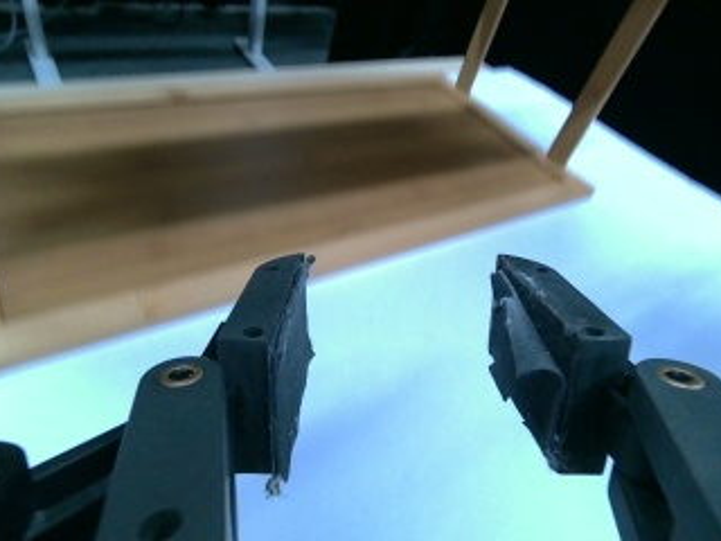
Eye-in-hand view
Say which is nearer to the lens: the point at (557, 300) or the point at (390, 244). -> The point at (557, 300)
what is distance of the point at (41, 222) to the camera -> 10.7 in
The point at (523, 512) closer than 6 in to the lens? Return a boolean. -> False
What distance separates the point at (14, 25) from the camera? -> 63.6 in
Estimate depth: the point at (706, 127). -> 35.2 in
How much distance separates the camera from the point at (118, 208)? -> 11.5 in
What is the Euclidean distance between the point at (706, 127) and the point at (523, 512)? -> 37.5 in
